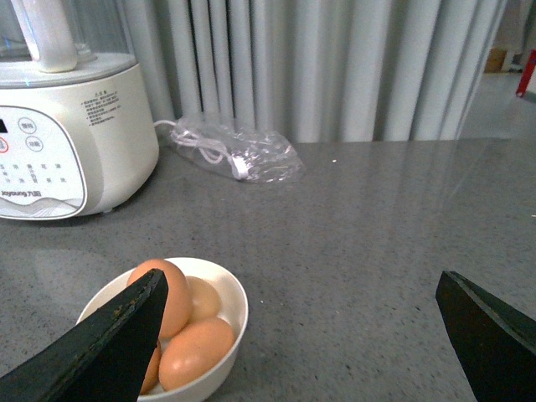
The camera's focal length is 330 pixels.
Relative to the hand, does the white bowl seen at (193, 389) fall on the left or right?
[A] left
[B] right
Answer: A
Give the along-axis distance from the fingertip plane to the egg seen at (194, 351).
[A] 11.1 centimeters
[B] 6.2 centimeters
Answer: B
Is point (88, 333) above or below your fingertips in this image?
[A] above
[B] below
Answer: B
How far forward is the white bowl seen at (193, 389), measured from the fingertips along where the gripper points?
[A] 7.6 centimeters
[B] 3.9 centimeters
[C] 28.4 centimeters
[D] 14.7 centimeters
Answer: B
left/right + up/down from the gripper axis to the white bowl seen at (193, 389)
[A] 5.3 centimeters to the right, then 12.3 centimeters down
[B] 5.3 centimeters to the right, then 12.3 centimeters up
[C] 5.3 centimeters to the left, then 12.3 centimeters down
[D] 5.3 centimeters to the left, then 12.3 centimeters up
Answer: C
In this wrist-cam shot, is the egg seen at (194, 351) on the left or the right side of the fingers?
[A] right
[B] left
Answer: B
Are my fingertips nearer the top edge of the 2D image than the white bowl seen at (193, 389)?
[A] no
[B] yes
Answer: B
